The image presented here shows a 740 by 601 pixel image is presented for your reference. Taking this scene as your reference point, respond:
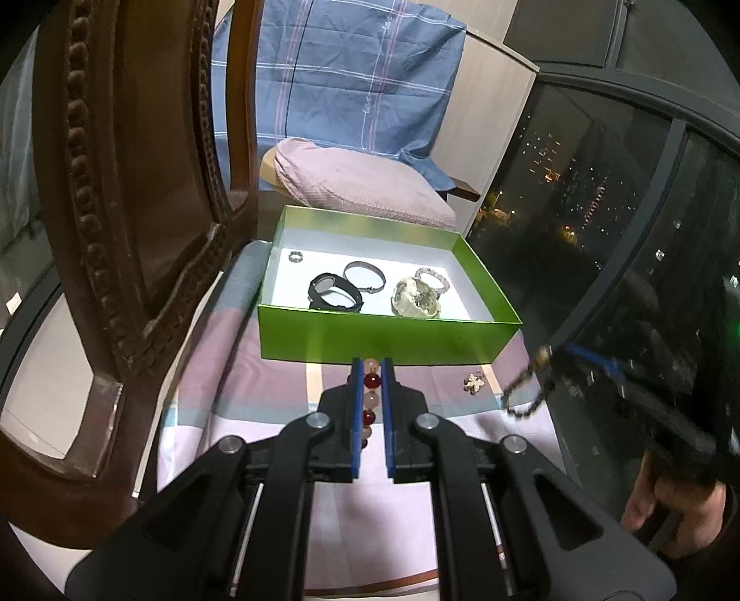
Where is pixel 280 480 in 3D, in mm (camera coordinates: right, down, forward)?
(-20, 42, 51)

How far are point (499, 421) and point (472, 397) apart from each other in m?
0.043

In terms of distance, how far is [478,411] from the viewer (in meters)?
0.270

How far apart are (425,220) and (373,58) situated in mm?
772

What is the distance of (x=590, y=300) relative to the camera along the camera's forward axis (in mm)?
645

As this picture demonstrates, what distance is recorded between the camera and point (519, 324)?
282mm

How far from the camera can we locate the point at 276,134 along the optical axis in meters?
0.813

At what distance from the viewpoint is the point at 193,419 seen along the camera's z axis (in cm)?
15.8

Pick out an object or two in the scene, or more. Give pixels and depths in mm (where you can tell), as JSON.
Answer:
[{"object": "pale bracelet", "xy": [432, 279]}, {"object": "black watch", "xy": [333, 292], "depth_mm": 351}, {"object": "silver bangle", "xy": [365, 275]}, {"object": "small ring", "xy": [295, 255]}, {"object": "carved wooden chair", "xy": [116, 194]}, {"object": "small flower charm", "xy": [473, 382], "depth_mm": 287}]

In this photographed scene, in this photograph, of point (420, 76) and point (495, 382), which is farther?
point (420, 76)

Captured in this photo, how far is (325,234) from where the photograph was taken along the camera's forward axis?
0.399 metres

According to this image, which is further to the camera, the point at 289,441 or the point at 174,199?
the point at 174,199

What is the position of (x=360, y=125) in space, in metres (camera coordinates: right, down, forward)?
(-0.035, -0.616, 0.916)

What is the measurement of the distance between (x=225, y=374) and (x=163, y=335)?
0.297 ft

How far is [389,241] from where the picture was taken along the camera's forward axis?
0.423m

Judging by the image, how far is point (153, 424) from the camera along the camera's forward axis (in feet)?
0.419

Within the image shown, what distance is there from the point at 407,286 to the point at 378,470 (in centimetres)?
21.2

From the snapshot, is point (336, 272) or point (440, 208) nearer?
point (336, 272)
